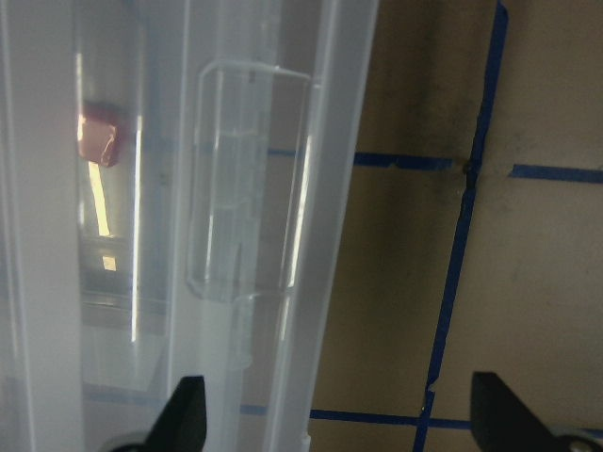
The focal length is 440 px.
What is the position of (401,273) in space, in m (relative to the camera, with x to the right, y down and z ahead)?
(0.078, 0.042, 0.361)

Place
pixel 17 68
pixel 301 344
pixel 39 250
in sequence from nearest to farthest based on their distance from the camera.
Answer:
pixel 17 68 < pixel 39 250 < pixel 301 344

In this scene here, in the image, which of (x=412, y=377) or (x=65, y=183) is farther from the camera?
(x=412, y=377)

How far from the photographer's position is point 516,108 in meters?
0.320

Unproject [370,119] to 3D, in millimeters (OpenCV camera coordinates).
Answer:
(47, -78, 324)

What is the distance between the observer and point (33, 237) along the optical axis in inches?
6.72

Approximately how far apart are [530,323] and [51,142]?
37.5cm

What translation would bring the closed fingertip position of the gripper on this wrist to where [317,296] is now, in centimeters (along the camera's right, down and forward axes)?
(-0.6, -2.8, 3.2)

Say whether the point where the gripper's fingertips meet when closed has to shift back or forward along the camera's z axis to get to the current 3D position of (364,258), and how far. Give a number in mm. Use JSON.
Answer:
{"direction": "forward", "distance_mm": 198}

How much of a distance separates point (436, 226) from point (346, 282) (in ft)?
0.283

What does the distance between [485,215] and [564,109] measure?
0.095 metres

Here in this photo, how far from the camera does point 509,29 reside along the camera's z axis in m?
0.304

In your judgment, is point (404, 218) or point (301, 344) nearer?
point (301, 344)

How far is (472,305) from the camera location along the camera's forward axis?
369mm

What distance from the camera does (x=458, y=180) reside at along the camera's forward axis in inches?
13.26

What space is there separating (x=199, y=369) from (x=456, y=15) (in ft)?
0.926

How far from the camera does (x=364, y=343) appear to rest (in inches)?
15.01

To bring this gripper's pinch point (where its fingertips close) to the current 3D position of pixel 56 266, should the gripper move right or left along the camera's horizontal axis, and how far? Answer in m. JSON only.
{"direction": "left", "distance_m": 0.113}

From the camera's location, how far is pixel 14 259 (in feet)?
0.564

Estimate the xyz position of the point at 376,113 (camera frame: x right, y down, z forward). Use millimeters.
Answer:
(51, -81, 323)

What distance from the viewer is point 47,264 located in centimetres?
17.6

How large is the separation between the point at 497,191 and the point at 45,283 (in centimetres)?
30.6

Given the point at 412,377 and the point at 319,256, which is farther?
the point at 412,377

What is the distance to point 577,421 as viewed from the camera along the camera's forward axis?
40.2cm

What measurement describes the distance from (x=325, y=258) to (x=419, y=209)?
0.176 m

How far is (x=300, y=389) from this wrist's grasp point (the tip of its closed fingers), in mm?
47

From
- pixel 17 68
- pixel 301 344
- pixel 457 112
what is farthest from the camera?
pixel 457 112
